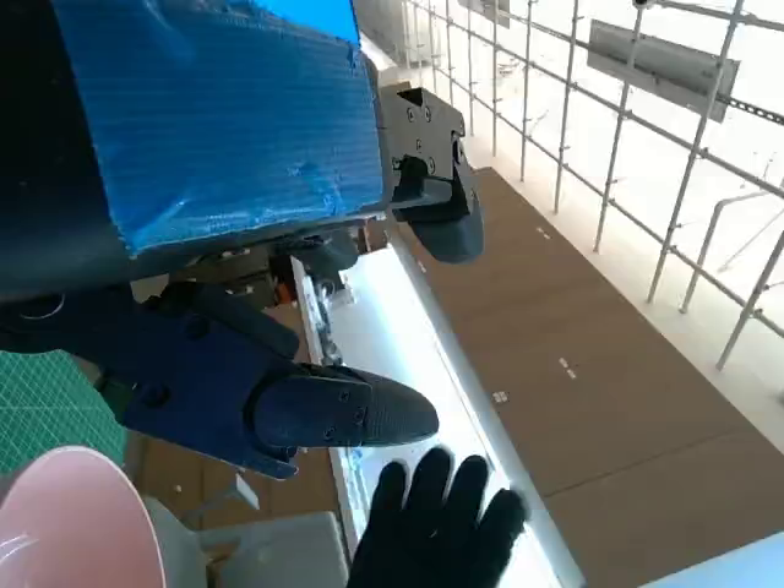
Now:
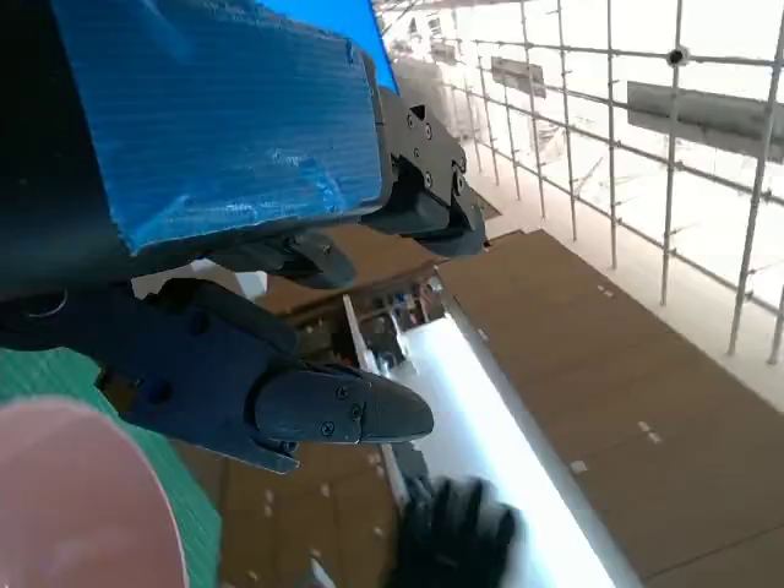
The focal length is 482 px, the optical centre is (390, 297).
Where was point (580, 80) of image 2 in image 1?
[545, 12]
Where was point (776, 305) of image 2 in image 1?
[694, 259]
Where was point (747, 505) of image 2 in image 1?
[642, 435]
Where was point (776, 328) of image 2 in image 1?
[691, 280]
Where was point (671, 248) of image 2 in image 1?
[610, 197]
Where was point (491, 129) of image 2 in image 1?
[451, 56]
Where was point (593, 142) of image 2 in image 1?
[550, 81]
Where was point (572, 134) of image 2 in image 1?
[531, 70]
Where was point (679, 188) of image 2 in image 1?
[625, 137]
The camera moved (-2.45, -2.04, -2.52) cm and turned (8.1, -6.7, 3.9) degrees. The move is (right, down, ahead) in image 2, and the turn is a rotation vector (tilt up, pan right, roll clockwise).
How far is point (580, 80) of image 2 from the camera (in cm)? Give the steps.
Same point in image 1: (545, 12)
Lens distortion: small
With the camera's turn undone = (545, 12) rotated by (-8.1, 6.7, -3.9) degrees = (579, 77)
Parallax in y = 77 - 80 = -3 px, too small to triangulate
Depth by eye ~ 365.7 cm
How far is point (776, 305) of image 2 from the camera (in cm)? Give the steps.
Same point in image 1: (694, 259)
Lens distortion: small
With the camera's turn undone = (694, 259) rotated by (-8.1, 6.7, -3.9) degrees = (777, 303)
Parallax in y = 303 - 305 = -2 px, too small to triangulate
Depth by eye ~ 261.9 cm
